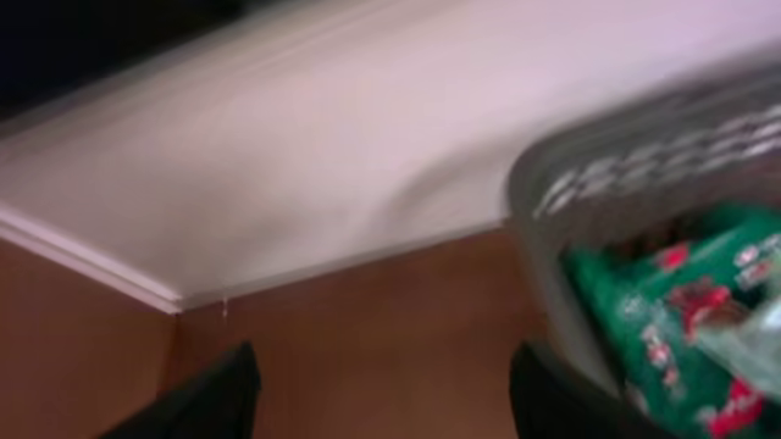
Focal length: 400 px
The straight-line distance between the gripper tips and the basket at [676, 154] is 14.4 in.
